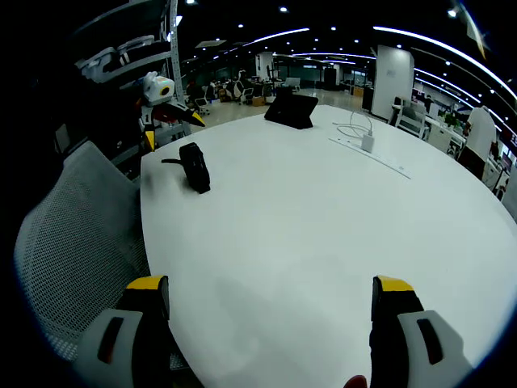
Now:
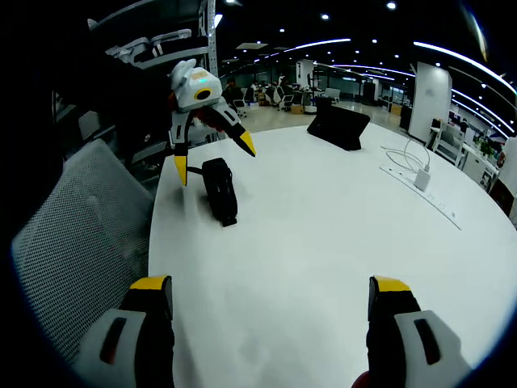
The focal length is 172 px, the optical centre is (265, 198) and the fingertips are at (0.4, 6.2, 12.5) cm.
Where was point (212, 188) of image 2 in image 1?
[189, 165]
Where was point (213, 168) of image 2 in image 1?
[188, 150]
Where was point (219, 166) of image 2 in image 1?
[193, 148]
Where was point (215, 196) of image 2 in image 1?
[191, 170]
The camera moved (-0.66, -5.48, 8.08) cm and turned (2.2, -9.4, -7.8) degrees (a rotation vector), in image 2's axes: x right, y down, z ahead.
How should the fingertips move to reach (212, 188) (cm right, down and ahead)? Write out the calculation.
In image 1: (189, 165)
Lens distortion: too large to triangulate
Depth ~ 26.1 cm
Right of the camera ~ -8.4 cm
Down from the camera ~ -1.5 cm
Offset = (right, down, depth) - fingertips = (-8.4, -1.5, 26.1) - (0.4, 6.2, 12.5) = (-8.8, -7.7, 13.6) cm
Is that point where the fingertips would close? no
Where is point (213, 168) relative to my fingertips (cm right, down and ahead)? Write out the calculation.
In image 1: (188, 150)
Lens distortion: too large to triangulate
Depth ~ 25.8 cm
Right of the camera ~ -8.1 cm
Down from the camera ~ -4.7 cm
Offset = (right, down, depth) - fingertips = (-8.1, -4.7, 25.8) - (0.4, 6.2, 12.5) = (-8.5, -10.9, 13.3) cm
Is that point where the fingertips would close? no
